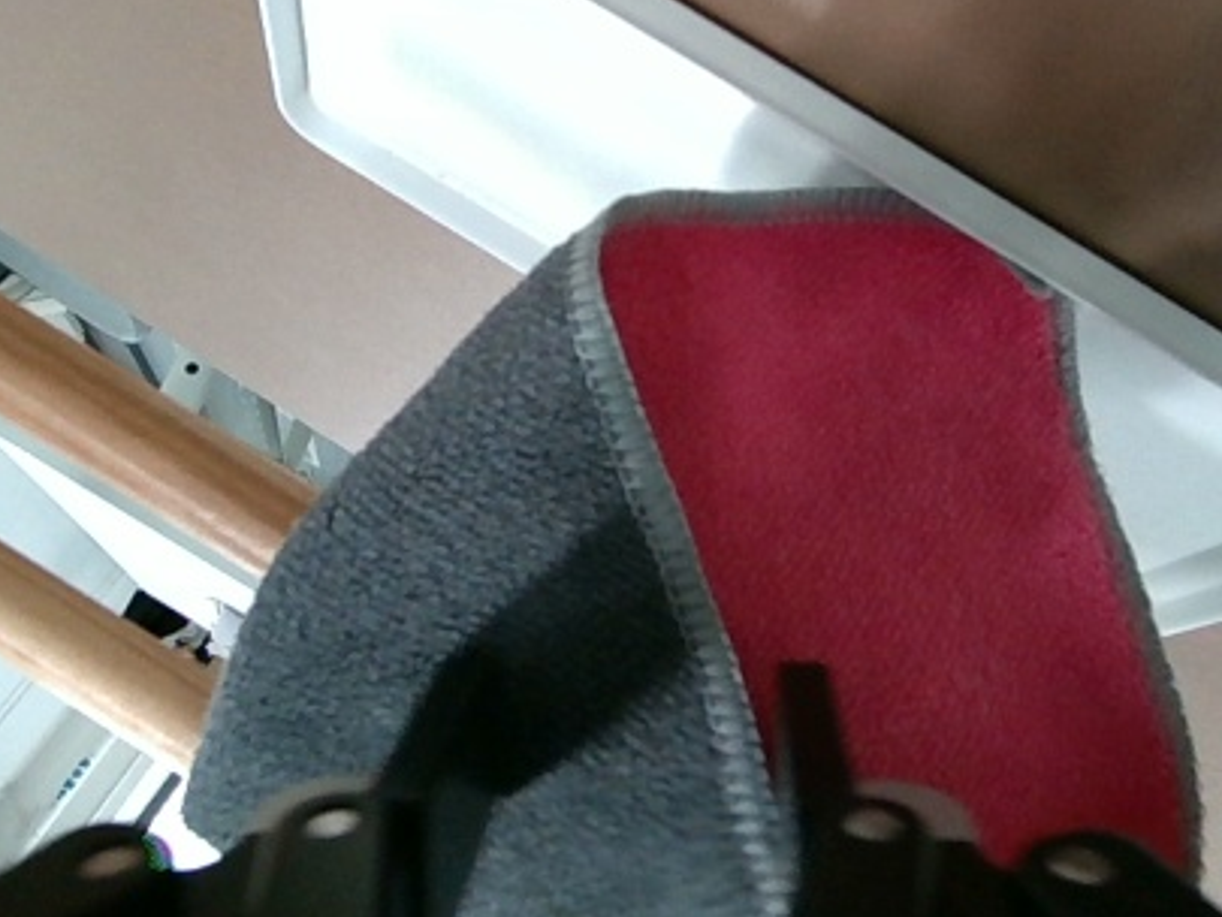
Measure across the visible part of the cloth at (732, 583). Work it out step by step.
Actual span ≈ 13.6 cm
Opposite edges: (210, 727), (1097, 483)
Apparent span = √((1097 - 210)² + (727 - 483)²) = 920 px
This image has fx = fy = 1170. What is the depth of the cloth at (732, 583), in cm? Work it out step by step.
Distance = focal length × actual span / apparent span = 1170 × 13.6 / 920 = 17.3 cm
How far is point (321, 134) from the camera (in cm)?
28.5
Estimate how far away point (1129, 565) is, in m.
0.18
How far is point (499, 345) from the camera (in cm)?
16.1
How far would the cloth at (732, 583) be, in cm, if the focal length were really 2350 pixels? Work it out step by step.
Distance = focal length × actual span / apparent span = 2350 × 13.6 / 920 = 34.7 cm
